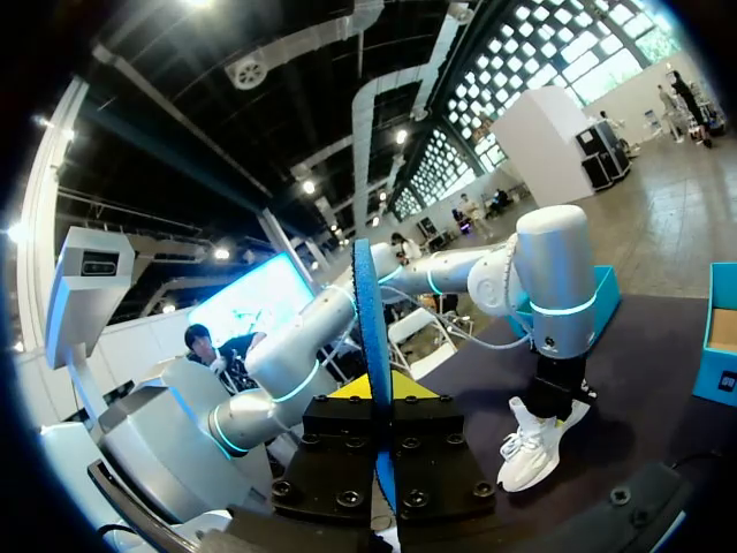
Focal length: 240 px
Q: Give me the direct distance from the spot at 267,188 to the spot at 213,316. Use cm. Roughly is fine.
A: 537 centimetres.
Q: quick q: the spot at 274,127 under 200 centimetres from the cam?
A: No.
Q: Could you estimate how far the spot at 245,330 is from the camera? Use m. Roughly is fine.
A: 1.68 metres.
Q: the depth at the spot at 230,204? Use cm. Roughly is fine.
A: 487 centimetres.
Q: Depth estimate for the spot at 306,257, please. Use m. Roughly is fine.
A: 7.15 metres.
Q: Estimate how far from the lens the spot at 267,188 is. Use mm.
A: 5724 millimetres.
